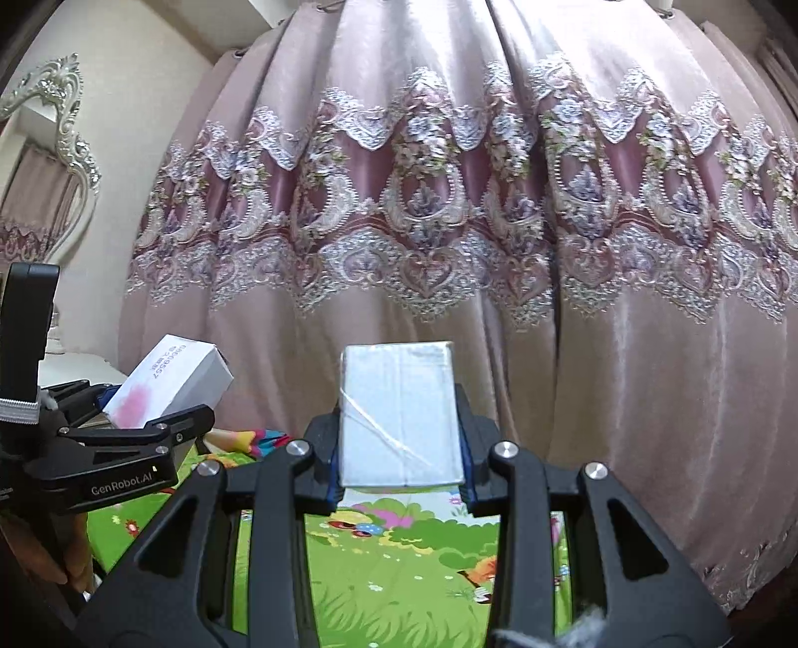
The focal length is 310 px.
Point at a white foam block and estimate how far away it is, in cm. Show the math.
Location: (400, 428)
Edge pixels: (341, 418), (456, 413)
Size in pixels = √((456 - 341)² + (418 - 413)²) = 115 px
Physical size ≈ 3.3 cm
Depth = focal length · physical size / size in pixels = 310 · 3.3 / 115 = 8.9 cm
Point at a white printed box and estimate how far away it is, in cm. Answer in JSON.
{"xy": [184, 374], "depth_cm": 15.4}
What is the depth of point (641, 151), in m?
0.468
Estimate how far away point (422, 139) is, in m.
0.612
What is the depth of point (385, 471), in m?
0.075
